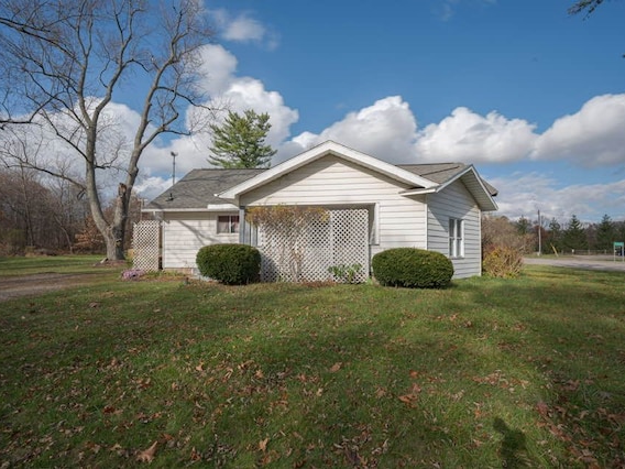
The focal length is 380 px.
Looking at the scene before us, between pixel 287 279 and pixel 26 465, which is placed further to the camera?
pixel 287 279

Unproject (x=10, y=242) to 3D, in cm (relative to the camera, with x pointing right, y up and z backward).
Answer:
(-2441, -66, -3048)

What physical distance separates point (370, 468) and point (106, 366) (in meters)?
3.57

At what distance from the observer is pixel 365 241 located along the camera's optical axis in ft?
36.6

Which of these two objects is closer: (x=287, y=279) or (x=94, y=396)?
(x=94, y=396)

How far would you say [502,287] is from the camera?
10.8 m

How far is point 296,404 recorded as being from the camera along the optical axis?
12.7 feet

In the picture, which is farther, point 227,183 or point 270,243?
point 227,183

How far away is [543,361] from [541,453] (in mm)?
1925

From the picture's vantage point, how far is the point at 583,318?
23.0 feet

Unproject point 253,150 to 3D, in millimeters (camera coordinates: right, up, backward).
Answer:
(-6049, 8652, -39103)

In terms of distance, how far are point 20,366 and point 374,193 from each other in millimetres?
9367

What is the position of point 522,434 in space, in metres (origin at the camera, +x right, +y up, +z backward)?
(1.85, -1.76, -3.39)

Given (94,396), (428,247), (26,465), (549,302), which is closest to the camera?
(26,465)

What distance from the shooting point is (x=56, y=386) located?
4.33m

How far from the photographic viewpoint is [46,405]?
13.0 feet

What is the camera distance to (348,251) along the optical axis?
36.8ft

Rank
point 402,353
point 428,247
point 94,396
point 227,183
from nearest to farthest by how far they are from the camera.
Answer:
point 94,396 → point 402,353 → point 428,247 → point 227,183

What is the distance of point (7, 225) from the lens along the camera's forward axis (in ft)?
115

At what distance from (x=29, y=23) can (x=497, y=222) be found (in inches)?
962

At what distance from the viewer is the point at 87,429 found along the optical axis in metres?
3.58

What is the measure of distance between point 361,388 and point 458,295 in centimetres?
560

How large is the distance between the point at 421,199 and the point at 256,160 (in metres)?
30.1
